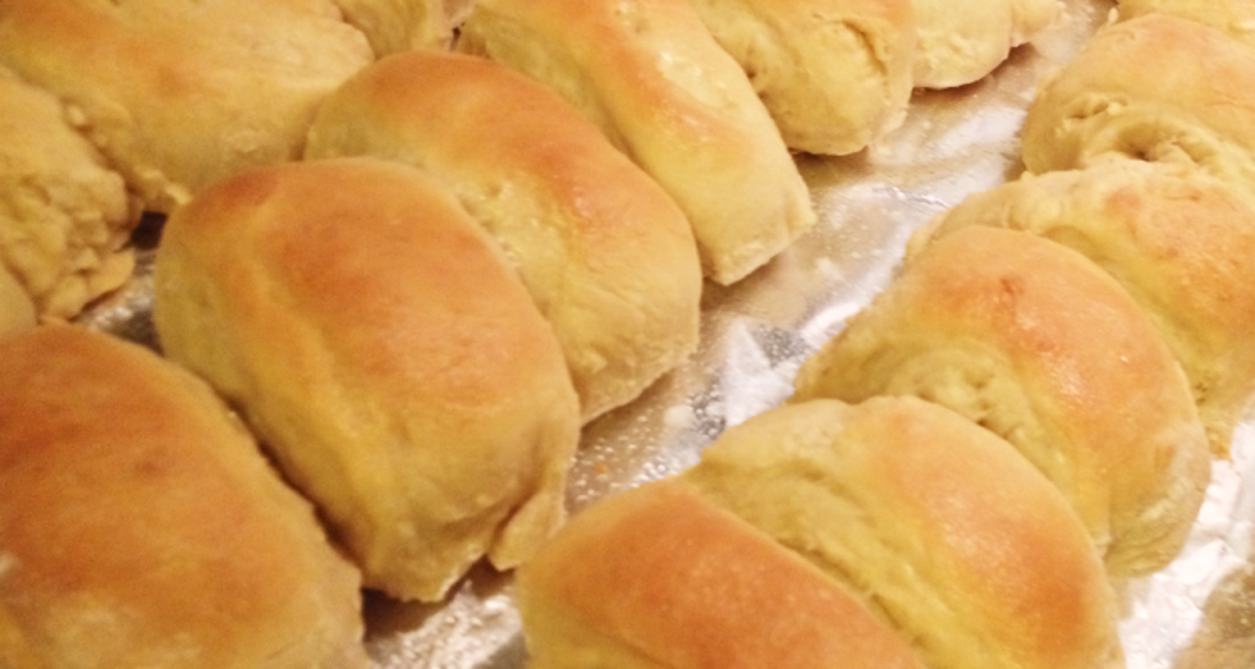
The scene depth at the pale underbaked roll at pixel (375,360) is 24 centimeters.
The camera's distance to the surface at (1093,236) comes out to 28 centimeters.
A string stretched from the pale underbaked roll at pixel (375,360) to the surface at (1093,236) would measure 14 centimeters.
